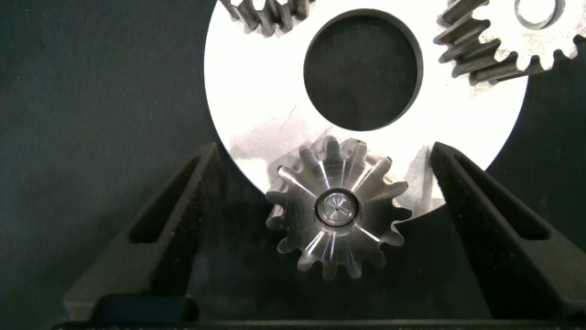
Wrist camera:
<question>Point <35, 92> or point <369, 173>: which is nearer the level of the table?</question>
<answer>It's point <35, 92>.</answer>
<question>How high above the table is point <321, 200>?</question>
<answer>Its height is 1.3 inches.</answer>
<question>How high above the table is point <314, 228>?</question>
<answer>Its height is 1.4 inches.</answer>
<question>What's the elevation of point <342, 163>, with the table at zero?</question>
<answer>Its height is 1.3 inches.</answer>
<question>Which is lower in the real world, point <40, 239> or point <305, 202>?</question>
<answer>Point <40, 239> is lower.</answer>
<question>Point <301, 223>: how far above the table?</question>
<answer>It's 1.4 inches up.</answer>
